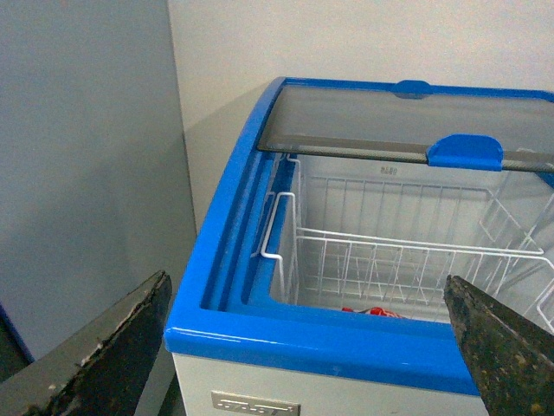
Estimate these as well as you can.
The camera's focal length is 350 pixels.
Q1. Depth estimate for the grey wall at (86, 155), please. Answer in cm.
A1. 49.1

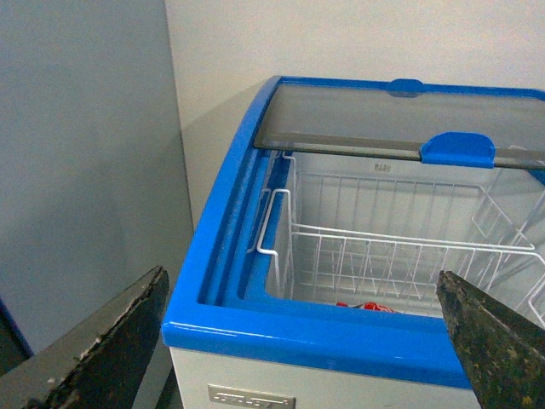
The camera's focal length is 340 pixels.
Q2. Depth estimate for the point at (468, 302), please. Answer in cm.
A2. 8.5

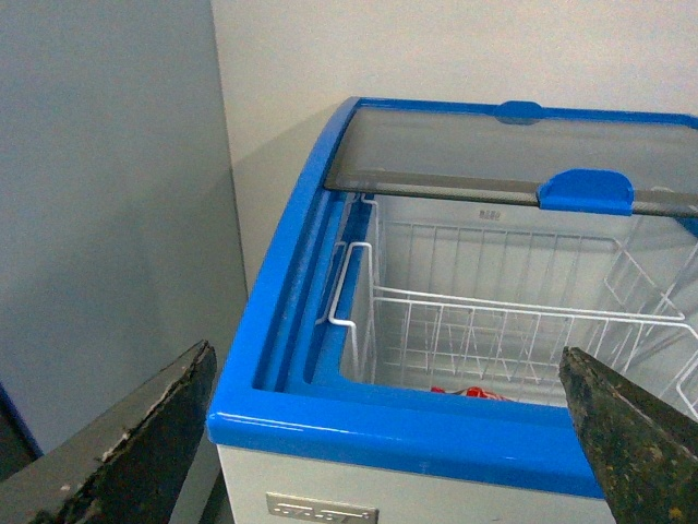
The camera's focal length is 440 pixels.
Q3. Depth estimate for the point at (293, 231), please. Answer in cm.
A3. 33.8

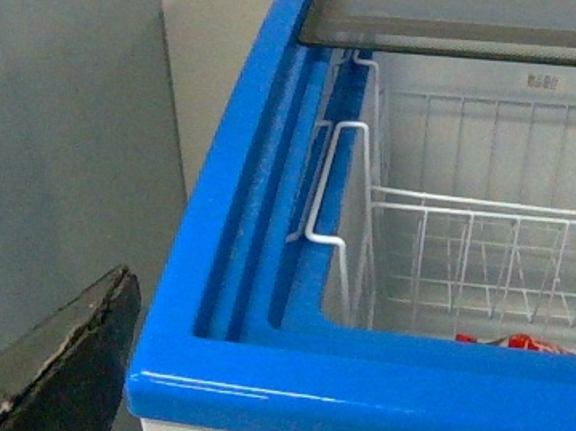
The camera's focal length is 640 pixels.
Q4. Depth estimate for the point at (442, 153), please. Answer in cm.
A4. 75.1

